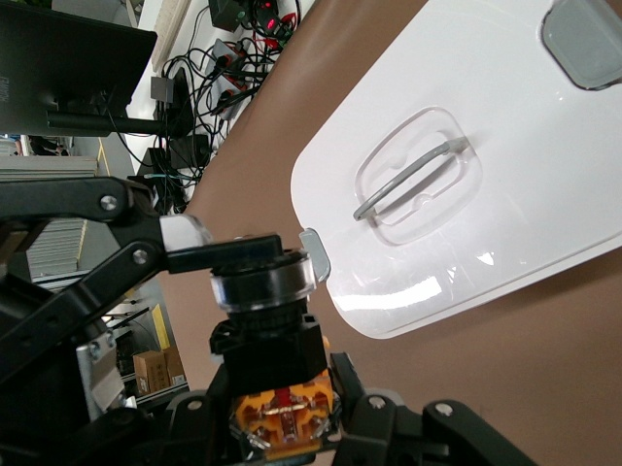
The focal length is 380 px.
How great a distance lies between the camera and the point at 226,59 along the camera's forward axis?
799mm

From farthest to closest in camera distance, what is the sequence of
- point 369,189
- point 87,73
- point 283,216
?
point 87,73 → point 283,216 → point 369,189

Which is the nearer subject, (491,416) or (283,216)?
(491,416)

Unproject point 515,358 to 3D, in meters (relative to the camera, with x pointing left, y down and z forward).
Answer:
(-0.235, 0.145, 0.434)

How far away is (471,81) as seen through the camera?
288mm

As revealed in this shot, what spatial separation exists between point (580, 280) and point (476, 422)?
355mm

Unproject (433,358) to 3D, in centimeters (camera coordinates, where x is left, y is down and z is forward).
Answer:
(-16.6, 17.1, 51.5)

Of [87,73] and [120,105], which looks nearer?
[87,73]

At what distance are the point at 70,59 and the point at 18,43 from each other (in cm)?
9.1

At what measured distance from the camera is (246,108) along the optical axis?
2.654 ft

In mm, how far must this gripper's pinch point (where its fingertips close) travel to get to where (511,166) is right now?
220

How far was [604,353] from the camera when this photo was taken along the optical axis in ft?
1.22

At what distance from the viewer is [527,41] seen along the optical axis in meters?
0.26

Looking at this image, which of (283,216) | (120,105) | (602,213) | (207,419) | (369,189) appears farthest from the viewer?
(120,105)

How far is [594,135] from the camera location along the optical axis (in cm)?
23.4

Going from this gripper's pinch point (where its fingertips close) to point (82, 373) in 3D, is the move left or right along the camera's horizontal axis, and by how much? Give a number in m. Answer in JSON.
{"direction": "left", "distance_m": 0.068}

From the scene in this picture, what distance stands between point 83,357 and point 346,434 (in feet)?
0.30

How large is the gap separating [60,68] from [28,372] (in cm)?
94.4

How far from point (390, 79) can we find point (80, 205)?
0.30 metres

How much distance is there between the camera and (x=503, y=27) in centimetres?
26.6

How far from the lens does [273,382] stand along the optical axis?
4.69 inches

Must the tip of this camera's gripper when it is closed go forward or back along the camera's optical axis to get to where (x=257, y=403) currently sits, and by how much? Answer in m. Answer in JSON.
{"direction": "back", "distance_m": 0.044}

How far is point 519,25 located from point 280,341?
274 mm

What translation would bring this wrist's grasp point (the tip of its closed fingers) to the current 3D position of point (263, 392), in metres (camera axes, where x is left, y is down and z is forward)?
(0.005, -0.009, -0.044)

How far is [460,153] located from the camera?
0.30m

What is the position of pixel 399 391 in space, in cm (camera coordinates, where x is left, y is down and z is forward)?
(-13.1, 23.8, 56.5)

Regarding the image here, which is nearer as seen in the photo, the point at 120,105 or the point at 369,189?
the point at 369,189
